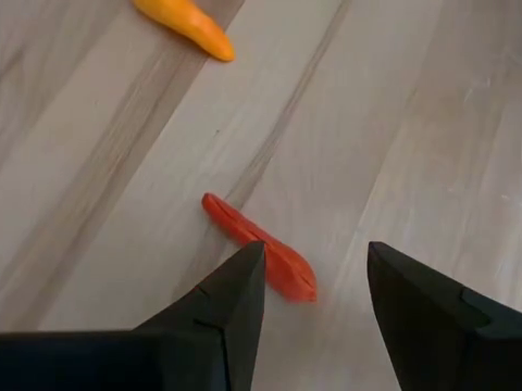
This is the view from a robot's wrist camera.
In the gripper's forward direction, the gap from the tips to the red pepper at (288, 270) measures 20 millimetres.
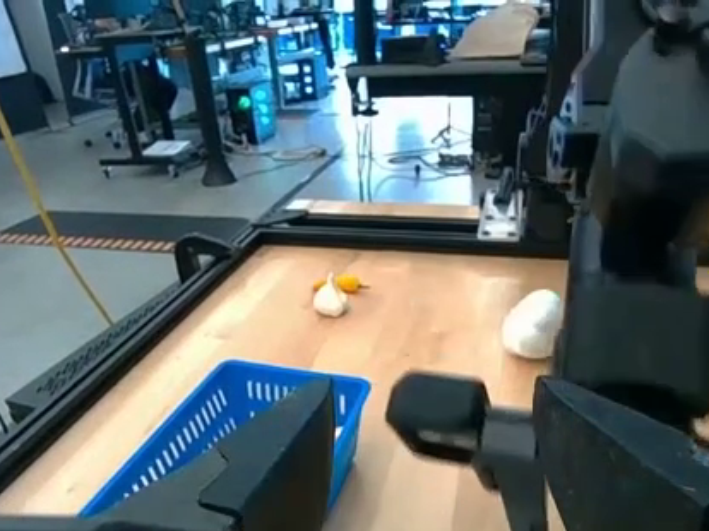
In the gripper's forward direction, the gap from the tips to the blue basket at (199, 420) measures 223 millimetres.
